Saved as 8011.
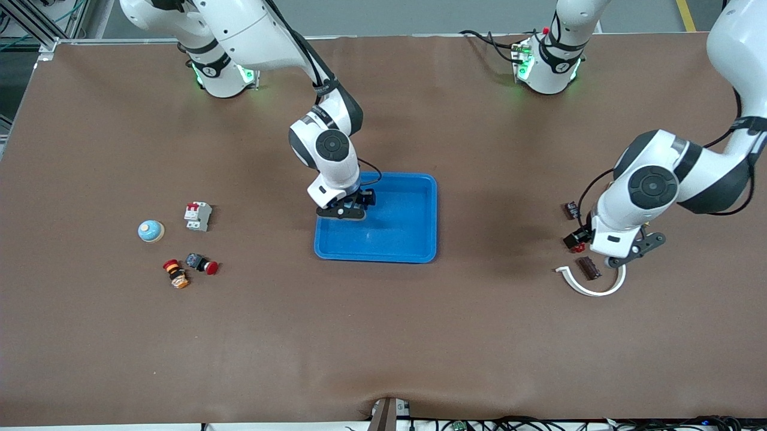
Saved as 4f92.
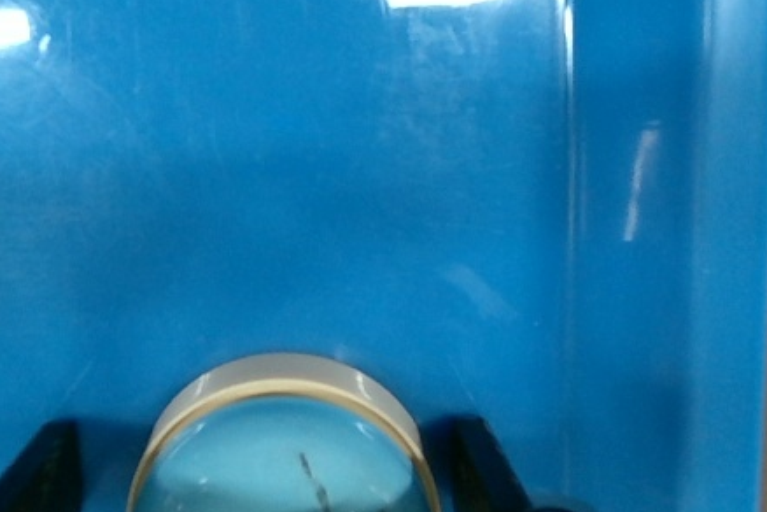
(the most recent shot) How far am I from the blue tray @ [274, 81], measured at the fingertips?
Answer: approx. 0.086m
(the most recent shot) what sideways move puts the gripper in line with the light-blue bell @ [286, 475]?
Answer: right: 0.006m
